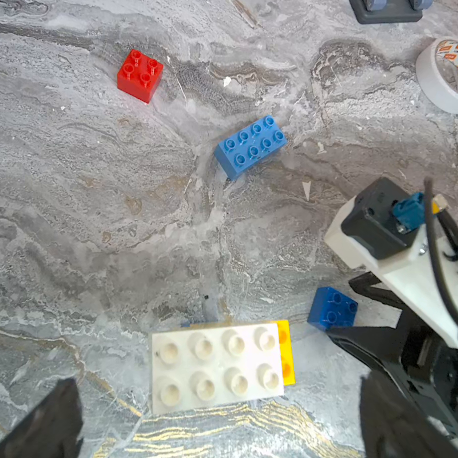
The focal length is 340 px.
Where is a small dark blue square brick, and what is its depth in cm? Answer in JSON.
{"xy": [333, 307], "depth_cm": 28.3}
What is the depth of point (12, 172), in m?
0.266
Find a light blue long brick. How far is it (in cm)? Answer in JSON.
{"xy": [251, 145], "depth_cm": 30.7}
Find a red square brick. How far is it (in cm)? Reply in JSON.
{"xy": [139, 75], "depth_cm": 29.9}
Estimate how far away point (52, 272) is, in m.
0.253
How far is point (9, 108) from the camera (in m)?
0.279
